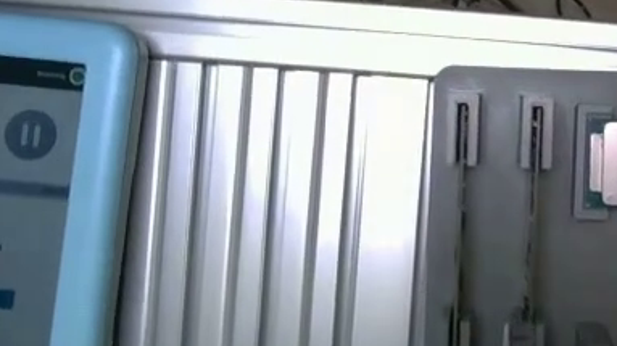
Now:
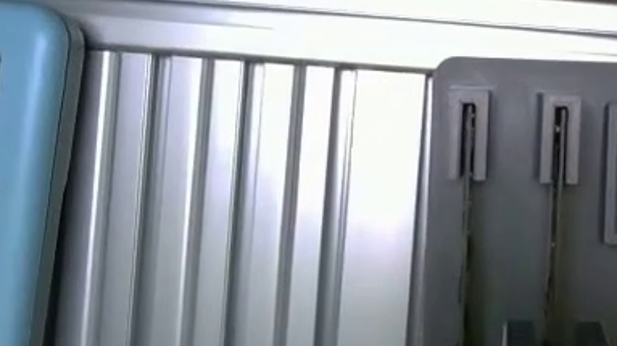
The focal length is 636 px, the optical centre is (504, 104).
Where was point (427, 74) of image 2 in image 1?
[429, 80]
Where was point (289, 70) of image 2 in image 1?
[315, 76]
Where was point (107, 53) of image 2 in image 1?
[164, 63]
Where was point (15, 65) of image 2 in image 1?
[96, 74]
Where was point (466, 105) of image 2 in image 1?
[460, 104]
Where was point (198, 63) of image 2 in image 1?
[240, 71]
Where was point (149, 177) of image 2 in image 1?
[199, 165]
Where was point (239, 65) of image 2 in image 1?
[273, 72]
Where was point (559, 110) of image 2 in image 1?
[536, 109]
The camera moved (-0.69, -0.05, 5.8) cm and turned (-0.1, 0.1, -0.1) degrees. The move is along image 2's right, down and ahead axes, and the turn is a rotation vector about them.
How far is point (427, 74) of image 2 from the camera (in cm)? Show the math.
In image 1: (429, 80)
Lens distortion: small
Without the rotation = (429, 80) rotated by (0.1, -0.1, 0.1) degrees = (428, 79)
Disparity in y = 79 - 74 = 5 px, too small to triangulate
Depth ≈ 27.9 cm
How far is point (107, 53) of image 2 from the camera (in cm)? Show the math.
In image 1: (164, 63)
Lens distortion: small
Without the rotation = (164, 63) rotated by (0.1, -0.1, 0.1) degrees = (163, 61)
Disparity in x = 163 - 107 = 56 px
Pixels from centre = 163 - 504 = -341 px
Depth = (focal length * move right - pixels from centre * move ahead) / disparity = (636 * (-0.69) - (-341) * 5.8) / 56 = (-438.84 - (-1977.8)) / 56 = 1538.96 / 56 = 27.5 cm
